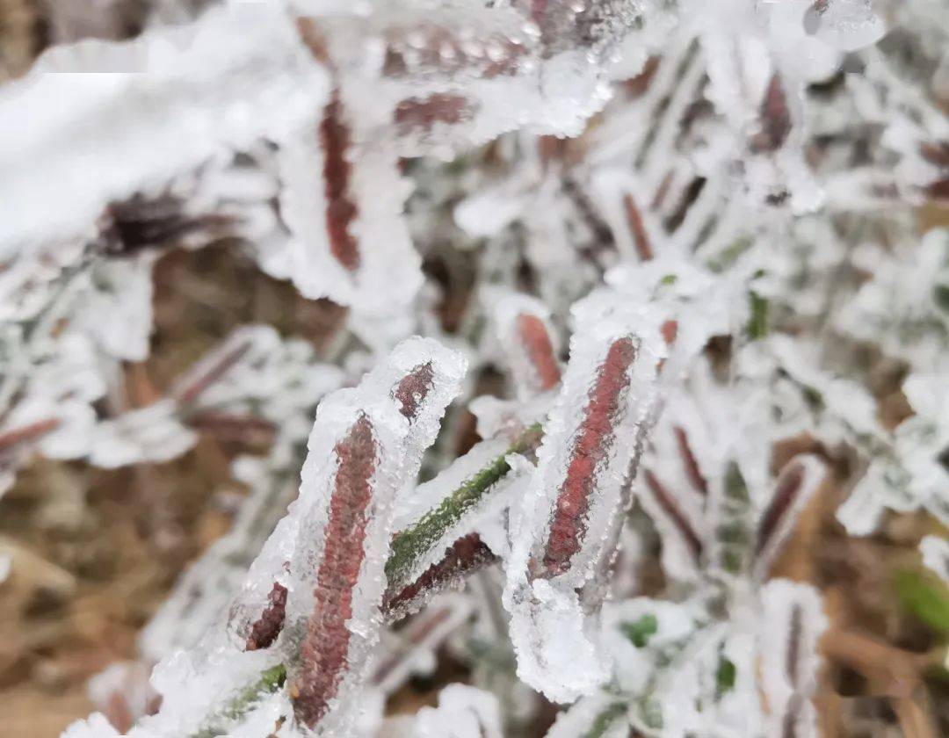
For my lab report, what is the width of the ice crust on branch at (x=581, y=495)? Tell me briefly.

I'd say 0.9 cm.

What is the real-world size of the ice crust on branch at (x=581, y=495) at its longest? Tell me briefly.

It's about 3.8 cm long.

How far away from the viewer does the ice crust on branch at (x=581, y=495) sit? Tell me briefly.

It's 12.5 cm away.

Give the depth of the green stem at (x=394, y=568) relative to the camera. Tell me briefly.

It's roughly 12.8 cm from the lens.

